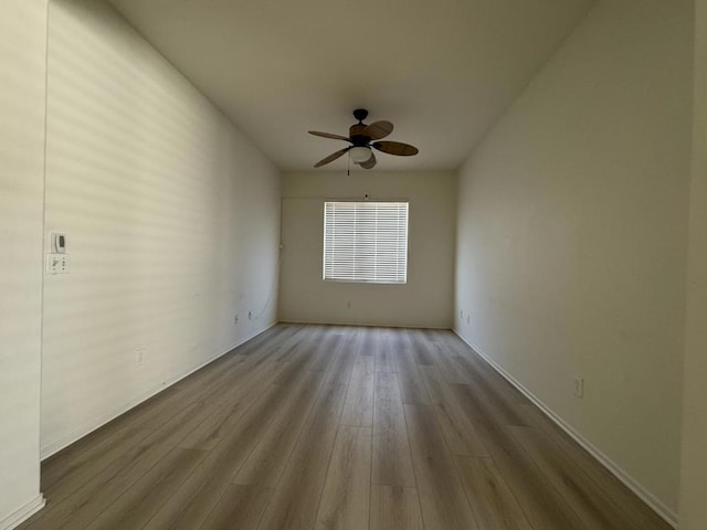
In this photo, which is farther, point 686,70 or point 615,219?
point 615,219

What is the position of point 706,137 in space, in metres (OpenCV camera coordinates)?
(0.97, -0.35, 0.86)

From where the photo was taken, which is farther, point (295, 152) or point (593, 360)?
point (295, 152)

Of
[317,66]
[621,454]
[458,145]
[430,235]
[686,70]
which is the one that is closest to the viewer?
[686,70]

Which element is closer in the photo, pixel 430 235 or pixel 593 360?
pixel 593 360

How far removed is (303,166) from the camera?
5367 millimetres

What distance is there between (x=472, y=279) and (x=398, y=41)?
120 inches

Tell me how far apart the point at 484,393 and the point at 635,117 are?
216 centimetres

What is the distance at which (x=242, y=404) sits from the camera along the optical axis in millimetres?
2346

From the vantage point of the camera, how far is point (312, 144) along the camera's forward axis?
14.1 ft

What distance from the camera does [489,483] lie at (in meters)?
1.55

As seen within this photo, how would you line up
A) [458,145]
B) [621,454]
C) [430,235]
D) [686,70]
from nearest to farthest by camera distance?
[686,70] < [621,454] < [458,145] < [430,235]

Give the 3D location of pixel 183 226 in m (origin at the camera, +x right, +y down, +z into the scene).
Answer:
(-1.53, -0.34, 2.83)

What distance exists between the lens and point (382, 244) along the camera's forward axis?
18.7ft

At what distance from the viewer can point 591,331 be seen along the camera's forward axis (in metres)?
1.85

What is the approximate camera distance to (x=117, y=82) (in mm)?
2105

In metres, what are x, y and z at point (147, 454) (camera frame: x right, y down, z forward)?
(-1.13, 1.04, 1.72)

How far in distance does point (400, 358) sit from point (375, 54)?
301 centimetres

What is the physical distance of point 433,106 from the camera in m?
3.22

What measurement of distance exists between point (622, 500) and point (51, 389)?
291 cm

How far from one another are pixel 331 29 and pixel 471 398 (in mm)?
2975

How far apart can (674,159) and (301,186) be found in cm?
506

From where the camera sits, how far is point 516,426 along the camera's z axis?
2.12 metres
